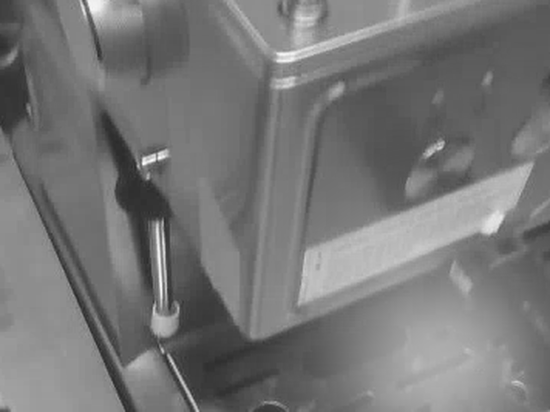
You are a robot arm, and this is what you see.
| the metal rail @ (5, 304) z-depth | 0.47 m. |
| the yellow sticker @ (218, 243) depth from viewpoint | 0.25 m. |
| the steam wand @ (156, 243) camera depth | 0.38 m. |
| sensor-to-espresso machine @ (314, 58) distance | 0.19 m. |
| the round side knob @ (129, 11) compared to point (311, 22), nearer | Point (311, 22). |
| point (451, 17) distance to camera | 0.20 m. |
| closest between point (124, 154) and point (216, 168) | Point (216, 168). |
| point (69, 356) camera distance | 0.45 m. |
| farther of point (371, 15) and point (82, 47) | Point (82, 47). |
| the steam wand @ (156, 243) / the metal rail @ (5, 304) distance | 0.13 m. |
